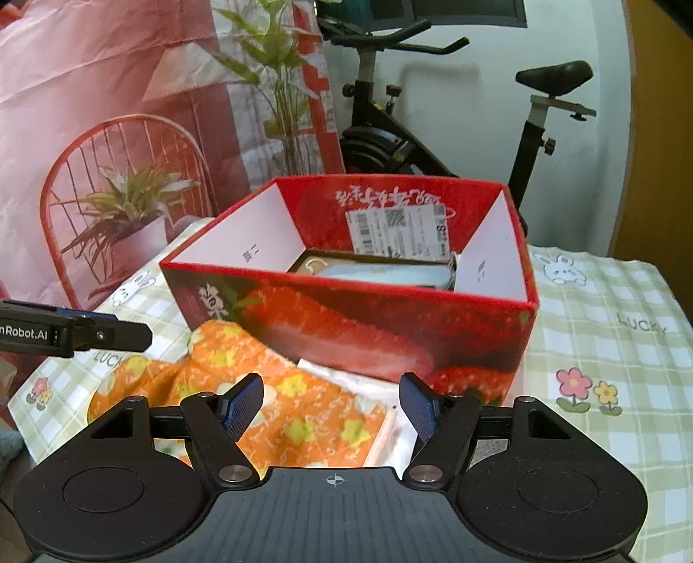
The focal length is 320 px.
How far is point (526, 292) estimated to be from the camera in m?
0.175

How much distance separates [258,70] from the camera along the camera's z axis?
27.01 inches

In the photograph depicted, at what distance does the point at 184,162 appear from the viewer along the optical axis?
2.085ft

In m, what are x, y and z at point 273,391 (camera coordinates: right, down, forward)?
(-0.038, 0.058, 0.206)

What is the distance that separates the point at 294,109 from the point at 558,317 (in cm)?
86.7

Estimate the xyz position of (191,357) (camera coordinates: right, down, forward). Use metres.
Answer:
(-0.104, 0.041, 0.222)

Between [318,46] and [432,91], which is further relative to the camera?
[432,91]

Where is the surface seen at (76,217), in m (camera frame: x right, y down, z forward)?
(-0.502, -0.168, 0.472)

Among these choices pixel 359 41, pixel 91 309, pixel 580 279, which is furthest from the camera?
pixel 359 41

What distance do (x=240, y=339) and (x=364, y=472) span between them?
0.191 metres

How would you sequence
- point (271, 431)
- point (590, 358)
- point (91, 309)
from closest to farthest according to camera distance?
point (271, 431), point (590, 358), point (91, 309)

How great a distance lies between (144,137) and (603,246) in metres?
1.197

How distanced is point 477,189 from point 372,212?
0.137m

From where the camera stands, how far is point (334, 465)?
166mm

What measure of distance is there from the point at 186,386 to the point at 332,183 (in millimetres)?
306

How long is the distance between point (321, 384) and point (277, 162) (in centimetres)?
80.4

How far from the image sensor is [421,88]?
1.057 metres

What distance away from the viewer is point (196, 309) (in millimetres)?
286

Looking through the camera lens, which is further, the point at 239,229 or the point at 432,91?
the point at 432,91

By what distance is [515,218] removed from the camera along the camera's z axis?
0.808 feet

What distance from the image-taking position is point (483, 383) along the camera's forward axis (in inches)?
8.18

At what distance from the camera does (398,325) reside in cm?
20.3

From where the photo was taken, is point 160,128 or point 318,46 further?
point 318,46
